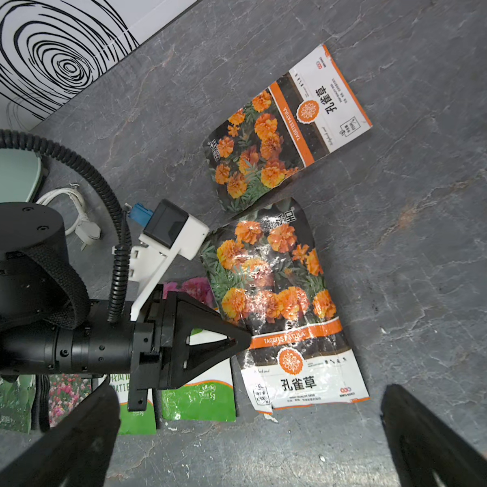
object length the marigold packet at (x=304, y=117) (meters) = 0.174
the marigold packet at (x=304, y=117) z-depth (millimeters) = 290
